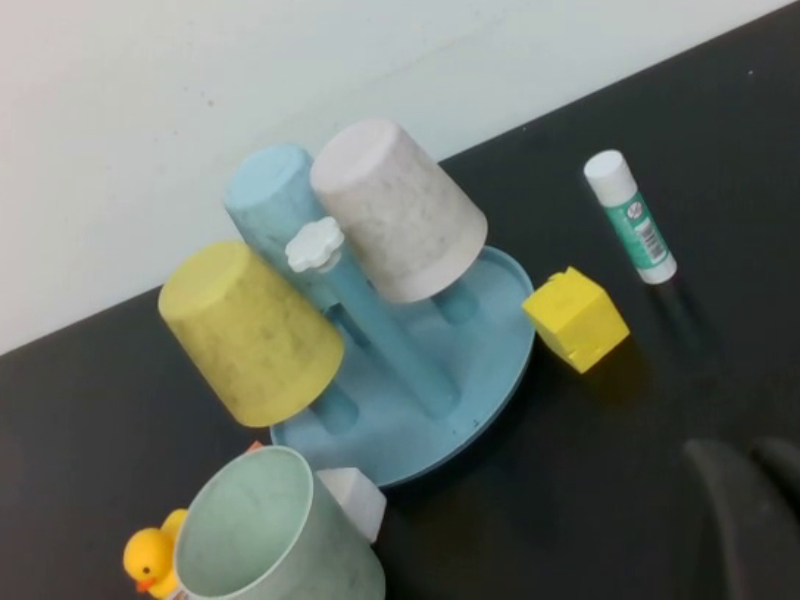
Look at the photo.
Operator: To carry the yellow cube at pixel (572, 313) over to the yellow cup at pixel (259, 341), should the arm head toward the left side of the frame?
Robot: yes
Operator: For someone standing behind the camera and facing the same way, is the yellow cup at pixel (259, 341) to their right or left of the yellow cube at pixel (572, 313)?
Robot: left
